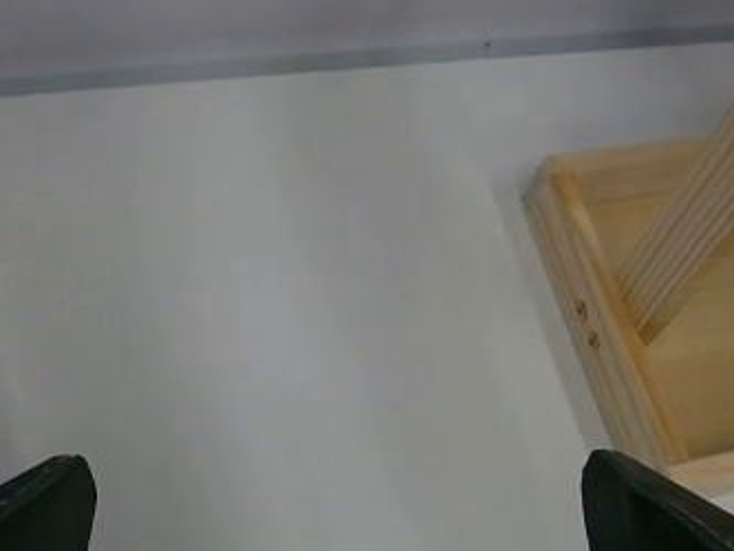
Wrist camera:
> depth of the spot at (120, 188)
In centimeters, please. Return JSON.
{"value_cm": 59.9}
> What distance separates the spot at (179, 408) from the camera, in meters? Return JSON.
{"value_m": 0.523}
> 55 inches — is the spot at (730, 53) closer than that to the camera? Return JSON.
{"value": true}
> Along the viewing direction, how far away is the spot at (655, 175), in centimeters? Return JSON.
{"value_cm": 62.7}
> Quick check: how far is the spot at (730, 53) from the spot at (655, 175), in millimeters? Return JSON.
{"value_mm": 189}
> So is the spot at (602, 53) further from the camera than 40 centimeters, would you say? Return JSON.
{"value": true}
